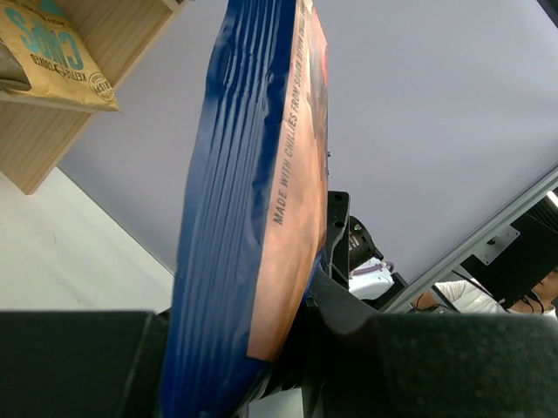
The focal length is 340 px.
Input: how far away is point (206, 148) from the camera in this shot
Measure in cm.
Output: 6.8 cm
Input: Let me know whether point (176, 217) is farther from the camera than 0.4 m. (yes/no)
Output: yes
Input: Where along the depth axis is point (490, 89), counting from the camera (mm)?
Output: 736 mm
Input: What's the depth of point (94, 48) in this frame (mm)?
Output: 547 mm
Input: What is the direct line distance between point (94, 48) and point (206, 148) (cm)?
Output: 61.4 cm
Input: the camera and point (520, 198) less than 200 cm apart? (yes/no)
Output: yes
